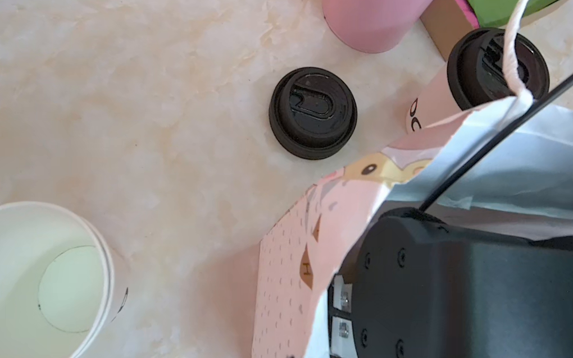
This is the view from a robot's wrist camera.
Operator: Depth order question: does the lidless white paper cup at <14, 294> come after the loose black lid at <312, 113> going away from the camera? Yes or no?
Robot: no
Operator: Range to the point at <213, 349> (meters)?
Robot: 0.329 m
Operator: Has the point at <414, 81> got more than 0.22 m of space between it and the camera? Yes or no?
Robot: yes
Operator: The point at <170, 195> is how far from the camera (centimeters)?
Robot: 35.0 cm
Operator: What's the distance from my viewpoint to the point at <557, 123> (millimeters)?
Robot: 124 mm
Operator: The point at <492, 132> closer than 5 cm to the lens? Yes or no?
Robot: no
